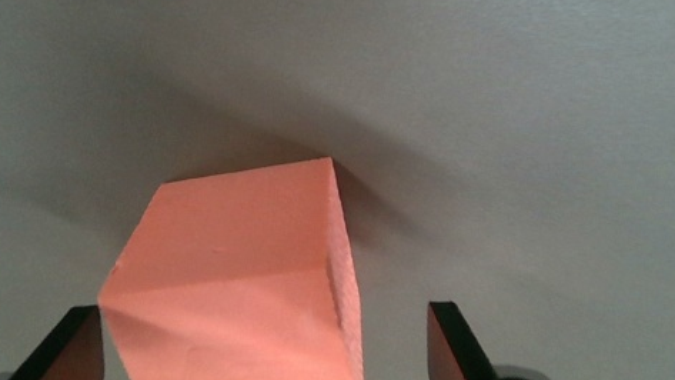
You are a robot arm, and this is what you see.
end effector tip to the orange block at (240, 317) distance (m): 0.026
